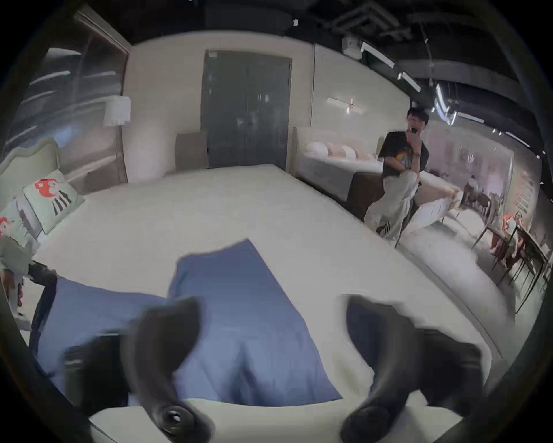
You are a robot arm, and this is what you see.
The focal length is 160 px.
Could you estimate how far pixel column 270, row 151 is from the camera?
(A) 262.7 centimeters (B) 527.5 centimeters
A
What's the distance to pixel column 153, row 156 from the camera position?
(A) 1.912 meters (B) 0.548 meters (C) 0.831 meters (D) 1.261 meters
A
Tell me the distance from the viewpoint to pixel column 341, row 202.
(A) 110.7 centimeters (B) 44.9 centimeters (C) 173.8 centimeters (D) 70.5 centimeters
C
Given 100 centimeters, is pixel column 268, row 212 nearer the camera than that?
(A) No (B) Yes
B
